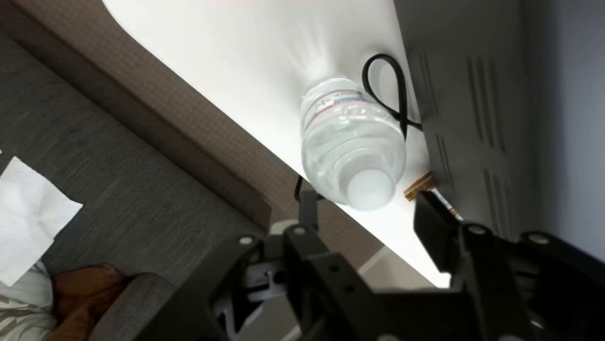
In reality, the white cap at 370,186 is 1.1 inches wide.
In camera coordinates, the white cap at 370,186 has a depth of 7.4 inches.
